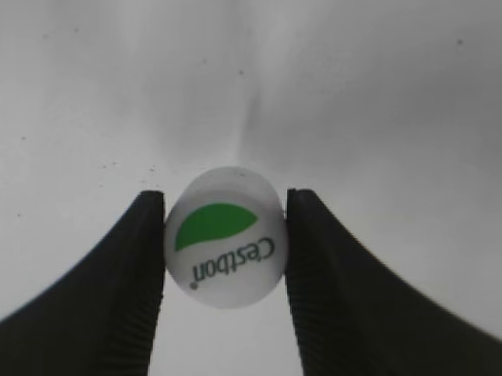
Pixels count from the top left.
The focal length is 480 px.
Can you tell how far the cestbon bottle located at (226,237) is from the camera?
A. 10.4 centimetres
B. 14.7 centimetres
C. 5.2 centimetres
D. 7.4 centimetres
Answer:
A. 10.4 centimetres
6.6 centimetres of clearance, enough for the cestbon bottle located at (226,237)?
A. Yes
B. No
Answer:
A. Yes
